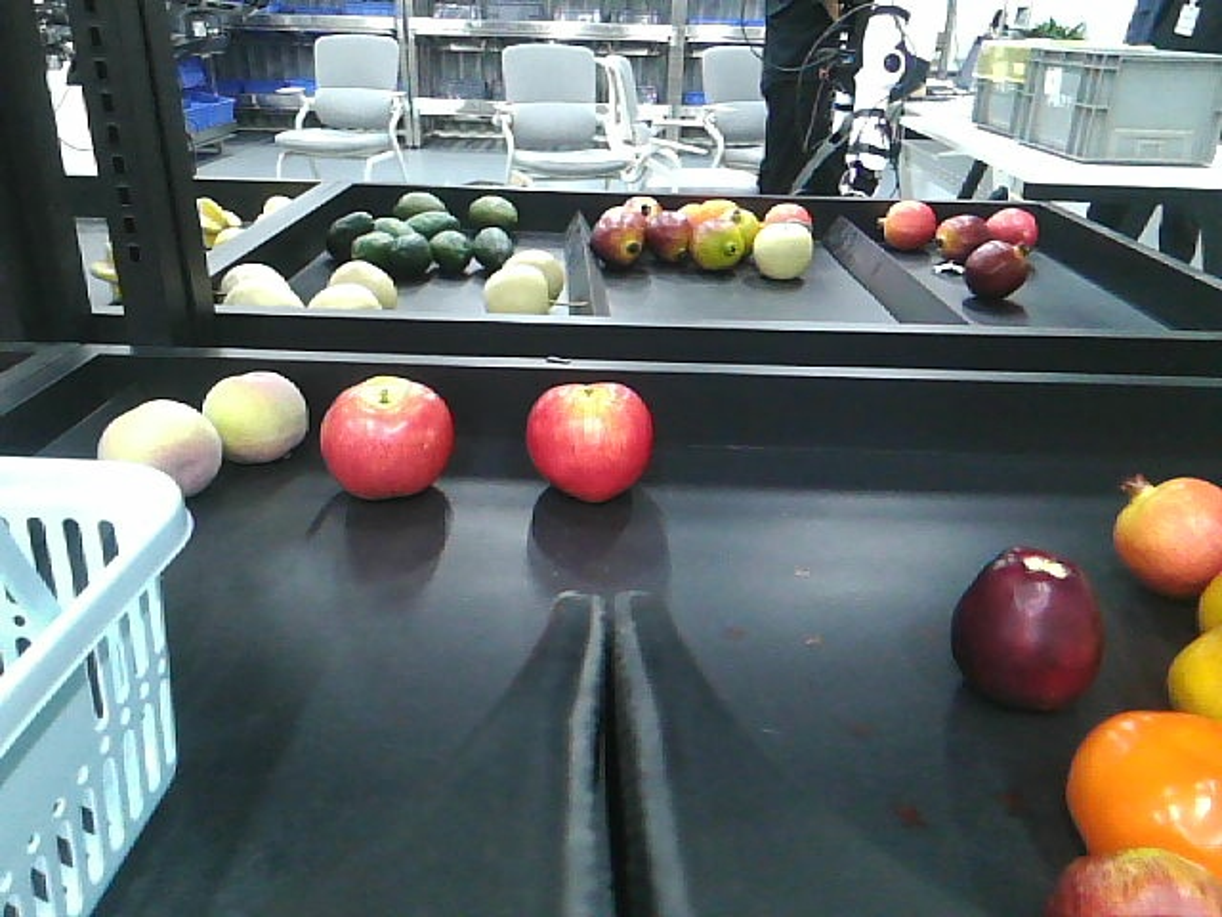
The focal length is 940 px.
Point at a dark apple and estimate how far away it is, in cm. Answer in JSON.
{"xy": [587, 428], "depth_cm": 70.3}
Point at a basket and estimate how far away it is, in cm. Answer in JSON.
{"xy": [90, 533], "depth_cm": 44.0}
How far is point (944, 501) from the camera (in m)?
0.760
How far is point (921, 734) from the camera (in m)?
0.507
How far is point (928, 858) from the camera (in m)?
0.432
